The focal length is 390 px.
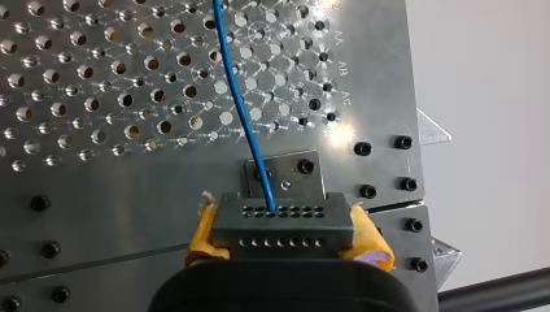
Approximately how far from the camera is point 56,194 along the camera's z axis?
243 mm

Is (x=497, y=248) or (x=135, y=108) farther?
(x=497, y=248)

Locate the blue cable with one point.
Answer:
[238, 98]

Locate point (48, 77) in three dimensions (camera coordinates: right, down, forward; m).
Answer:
(-0.137, -0.054, 0.236)

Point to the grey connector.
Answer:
[280, 221]

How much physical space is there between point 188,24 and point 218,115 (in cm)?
5.9

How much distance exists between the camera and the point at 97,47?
9.39 inches

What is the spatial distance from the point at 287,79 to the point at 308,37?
31 mm

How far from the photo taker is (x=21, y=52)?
233mm

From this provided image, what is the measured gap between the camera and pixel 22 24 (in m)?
0.231

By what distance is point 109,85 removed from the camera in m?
0.242

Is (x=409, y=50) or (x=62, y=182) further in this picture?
(x=409, y=50)

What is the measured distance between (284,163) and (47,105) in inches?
5.89

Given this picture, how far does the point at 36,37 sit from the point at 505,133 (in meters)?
0.338

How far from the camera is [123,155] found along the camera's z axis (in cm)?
24.7

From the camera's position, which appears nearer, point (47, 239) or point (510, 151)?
point (47, 239)

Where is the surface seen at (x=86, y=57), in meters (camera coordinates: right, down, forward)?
(-0.116, -0.066, 0.238)

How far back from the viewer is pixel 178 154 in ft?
0.825

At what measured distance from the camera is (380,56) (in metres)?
0.265
